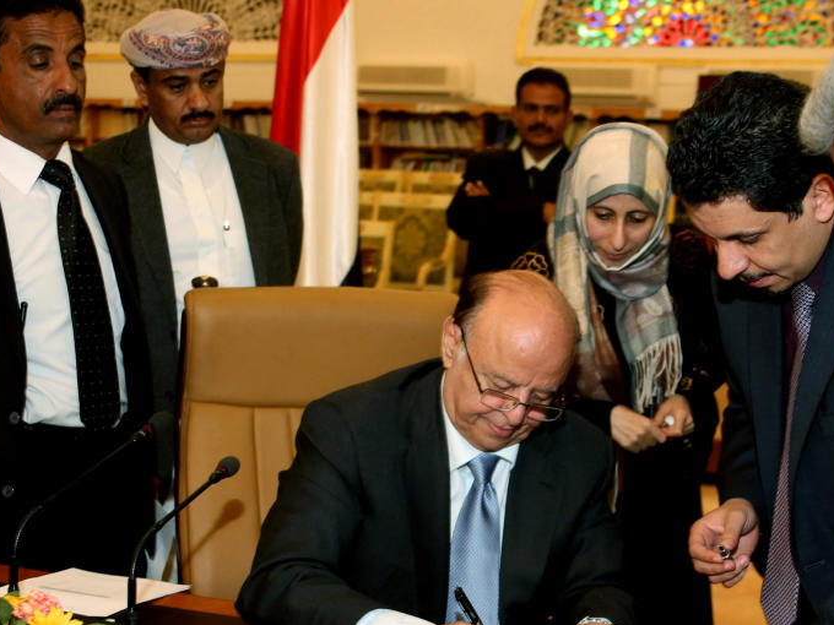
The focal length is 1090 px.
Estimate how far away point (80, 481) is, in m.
1.73
